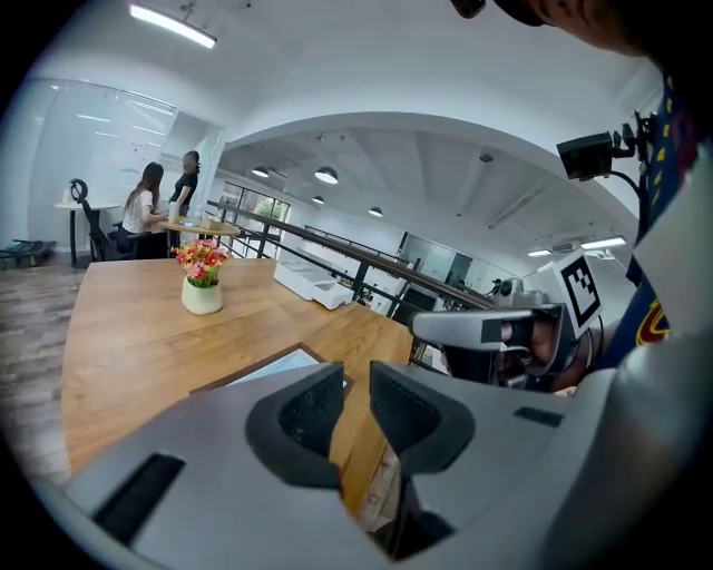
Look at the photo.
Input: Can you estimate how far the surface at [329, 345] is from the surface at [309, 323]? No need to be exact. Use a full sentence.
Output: A straight line from the surface at [309, 323] to the surface at [329, 345] would be 11 cm long.
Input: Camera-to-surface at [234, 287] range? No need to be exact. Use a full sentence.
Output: Measured from the camera, the surface at [234, 287] is 55 cm away.
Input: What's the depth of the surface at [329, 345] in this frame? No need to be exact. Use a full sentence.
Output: Looking through the camera, the surface at [329, 345] is about 46 cm away.
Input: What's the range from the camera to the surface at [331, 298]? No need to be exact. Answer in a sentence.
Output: The distance from the camera to the surface at [331, 298] comes out to 65 cm.
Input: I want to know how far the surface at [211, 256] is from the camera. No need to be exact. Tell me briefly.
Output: The surface at [211, 256] sits 32 cm from the camera.
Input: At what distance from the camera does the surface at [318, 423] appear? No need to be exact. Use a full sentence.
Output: Relative to the camera, the surface at [318, 423] sits at a depth of 7 cm.
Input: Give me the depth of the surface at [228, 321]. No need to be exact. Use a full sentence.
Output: The surface at [228, 321] appears at a camera distance of 38 cm.
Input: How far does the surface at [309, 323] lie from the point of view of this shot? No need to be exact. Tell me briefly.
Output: The depth of the surface at [309, 323] is 53 cm.
